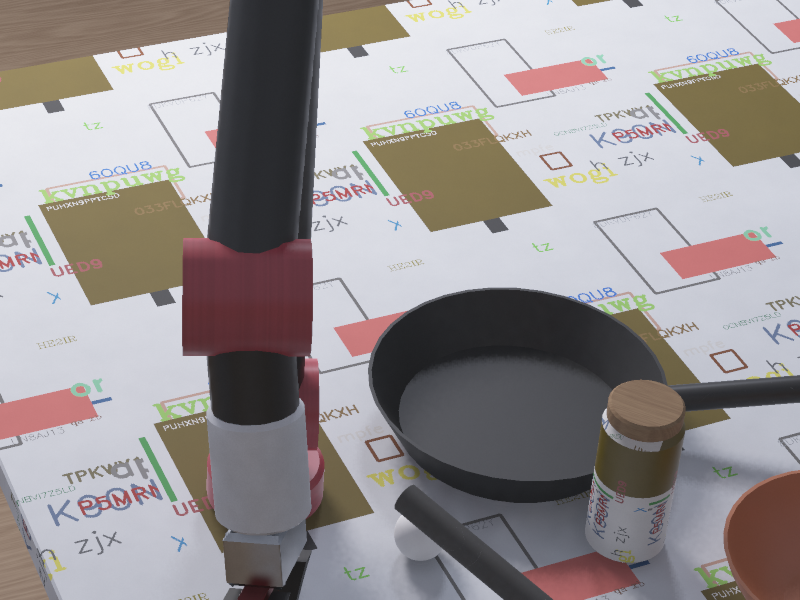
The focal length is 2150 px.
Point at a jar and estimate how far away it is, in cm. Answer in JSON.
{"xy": [635, 471], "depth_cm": 155.6}
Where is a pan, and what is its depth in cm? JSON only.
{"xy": [521, 389], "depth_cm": 176.7}
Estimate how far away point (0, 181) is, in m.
1.96
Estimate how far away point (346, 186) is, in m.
1.99
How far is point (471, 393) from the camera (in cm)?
175.9
